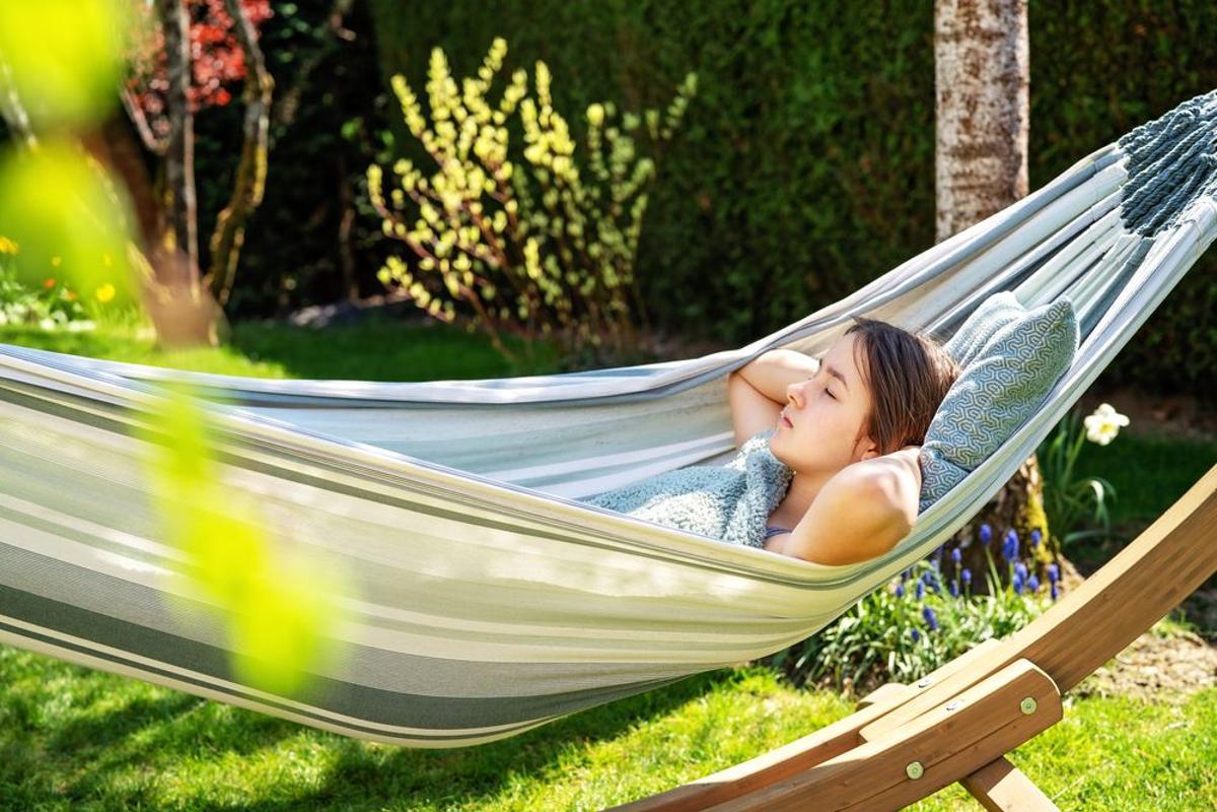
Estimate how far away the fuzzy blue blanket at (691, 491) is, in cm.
195.5
